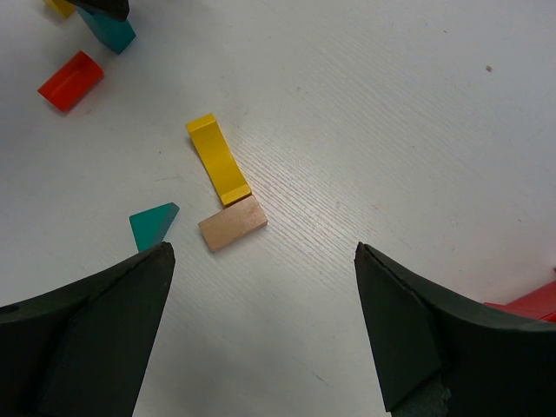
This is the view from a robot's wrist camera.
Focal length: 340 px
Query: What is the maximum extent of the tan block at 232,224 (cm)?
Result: About 5.0 cm
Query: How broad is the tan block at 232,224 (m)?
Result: About 0.027 m
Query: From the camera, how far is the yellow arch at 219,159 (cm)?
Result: About 28.4 cm
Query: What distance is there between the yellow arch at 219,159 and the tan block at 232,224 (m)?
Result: About 0.058 m
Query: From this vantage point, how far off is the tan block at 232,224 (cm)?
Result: About 26.6 cm
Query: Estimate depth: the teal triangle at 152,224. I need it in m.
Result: About 0.263 m
